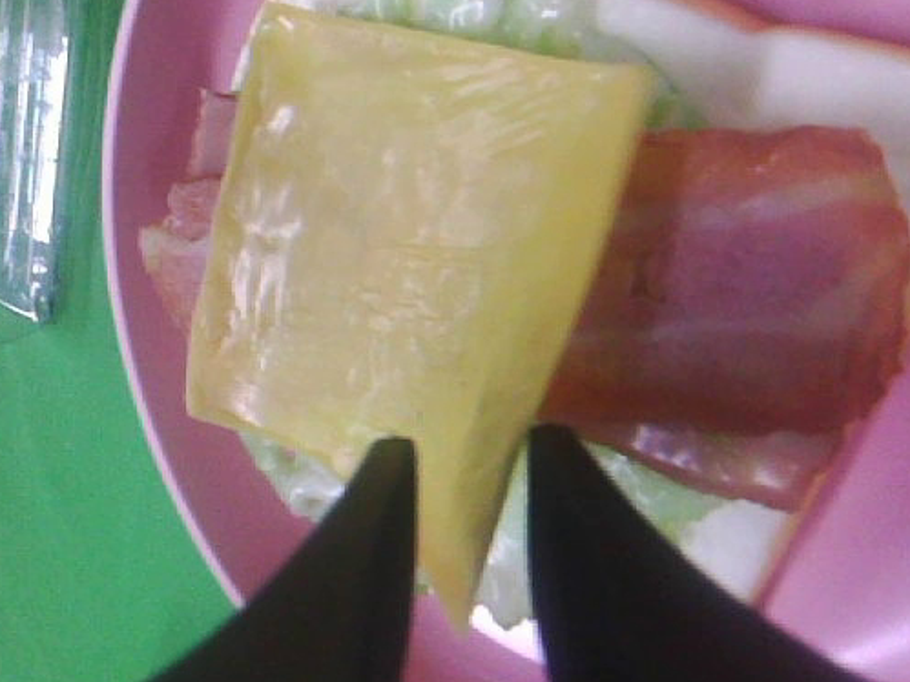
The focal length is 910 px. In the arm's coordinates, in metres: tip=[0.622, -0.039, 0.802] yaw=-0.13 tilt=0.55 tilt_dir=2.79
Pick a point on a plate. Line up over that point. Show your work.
Plate: at (905, 578)
Going straight down, the gripper lands at: (488, 470)
Gap right in the image ~ 0.053 m
Gap up in the image ~ -0.025 m
Image right, in the arm's axes = (cos(yaw), sin(yaw)) = (cos(-0.13), sin(-0.13)) = (0.992, -0.130)
Image up, in the arm's axes = (-sin(yaw), cos(yaw)) = (0.130, 0.992)
Move = gap right * image right + gap up * image up = 0.053 * (0.992, -0.130) + (-0.025) * (0.130, 0.992) = (0.049, -0.032) m
Target = tip + move = (0.622, -0.039) + (0.049, -0.032) = (0.671, -0.071) m
Distance to move = sqrt(0.049**2 + (-0.032)**2) = 0.059 m
Lined up already (within 0.02 m)? 0.059 >= 0.02, so no
